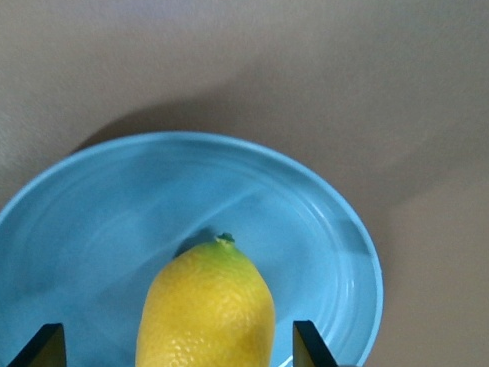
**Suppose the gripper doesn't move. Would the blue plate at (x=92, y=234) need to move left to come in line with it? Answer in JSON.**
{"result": false}

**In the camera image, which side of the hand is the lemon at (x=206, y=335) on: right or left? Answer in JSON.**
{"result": "right"}

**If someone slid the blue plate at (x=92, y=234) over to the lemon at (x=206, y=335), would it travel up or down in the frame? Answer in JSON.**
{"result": "down"}

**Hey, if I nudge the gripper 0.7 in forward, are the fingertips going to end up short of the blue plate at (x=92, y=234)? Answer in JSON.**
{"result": true}

